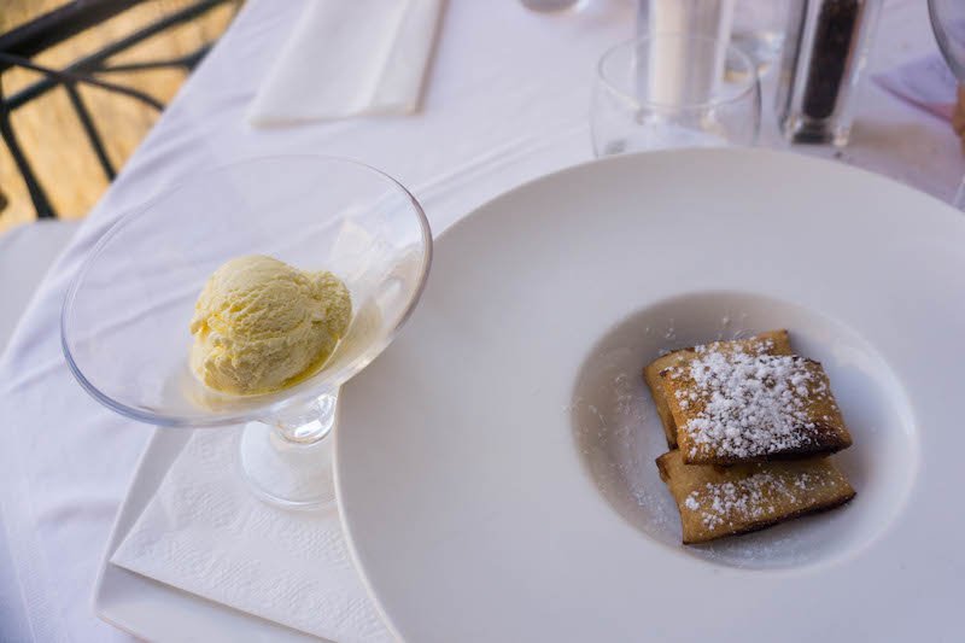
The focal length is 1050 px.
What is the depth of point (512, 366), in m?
0.354
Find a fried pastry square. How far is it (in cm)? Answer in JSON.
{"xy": [750, 494], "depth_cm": 32.9}
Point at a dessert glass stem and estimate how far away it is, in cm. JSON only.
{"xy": [292, 456], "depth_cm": 35.9}
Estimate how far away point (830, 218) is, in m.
0.381
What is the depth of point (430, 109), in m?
0.506
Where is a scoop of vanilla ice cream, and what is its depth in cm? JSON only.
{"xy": [265, 325], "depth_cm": 35.4}
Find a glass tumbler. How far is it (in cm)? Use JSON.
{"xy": [674, 95], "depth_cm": 45.9}
